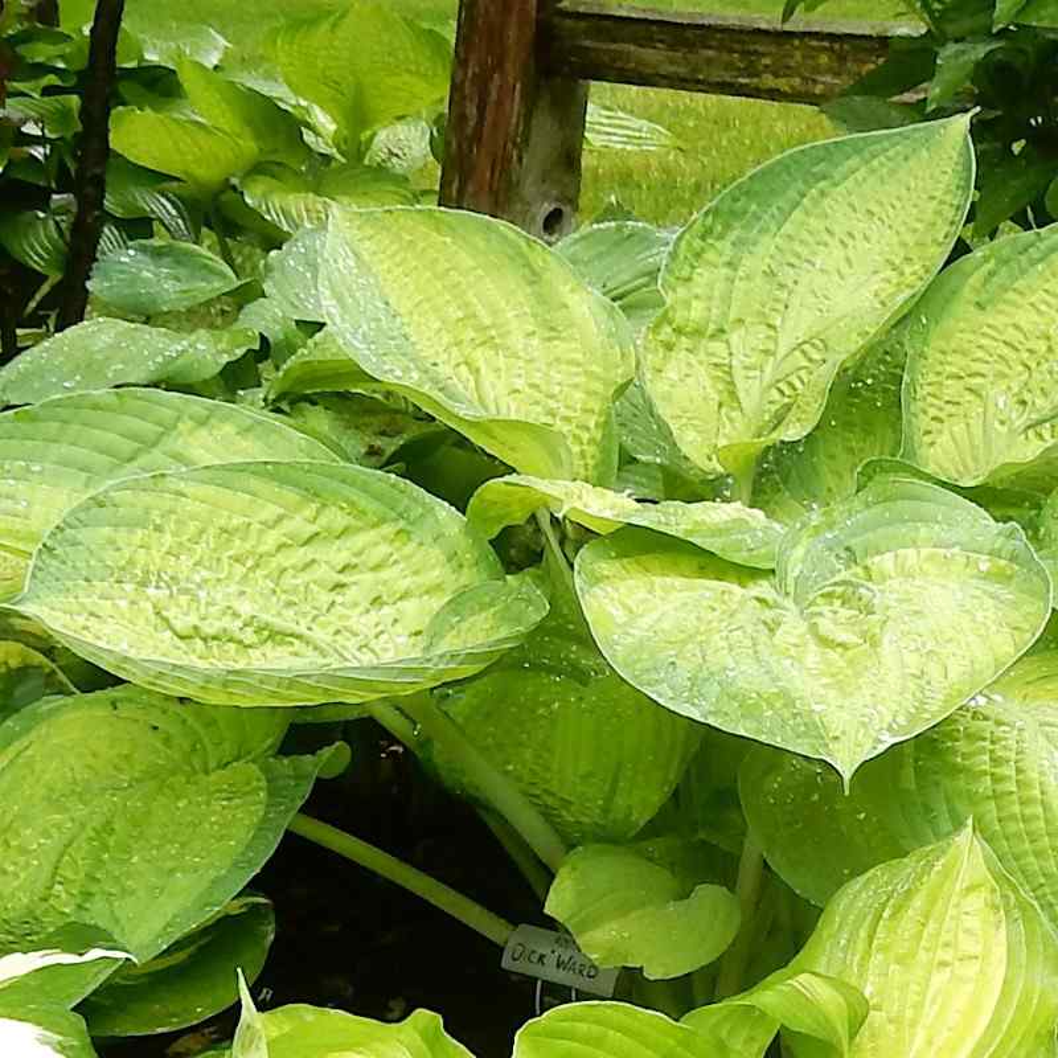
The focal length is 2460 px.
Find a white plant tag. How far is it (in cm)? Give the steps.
Location: (556, 962)
Opposite edges: (507, 942), (615, 984)
Apparent span = √((615 − 507)² + (984 − 942)²) = 116 px
Real span ≈ 6.3 cm
Depth = focal length × real span ÷ apparent span = 2460 × 6.3 ÷ 116 = 133.6 cm
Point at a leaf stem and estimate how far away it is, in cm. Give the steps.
Location: (404, 878)
Opposite edges: (295, 817), (509, 934)
Apparent span = √((509 − 295)² + (934 − 817)²) = 244 px
Real span ≈ 13.5 cm
Depth = focal length × real span ÷ apparent span = 2460 × 13.5 ÷ 244 = 136.1 cm
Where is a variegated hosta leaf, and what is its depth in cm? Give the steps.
Location: (275, 585)
Opposite edges: (33, 573), (545, 605)
Apparent span = √((545 − 33)² + (605 − 573)²) = 513 px
Real span ≈ 24.5 cm
Depth = focal length × real span ÷ apparent span = 2460 × 24.5 ÷ 513 = 117.5 cm
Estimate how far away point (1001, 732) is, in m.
1.182
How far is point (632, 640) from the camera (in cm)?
114.1
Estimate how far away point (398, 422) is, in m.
1.566
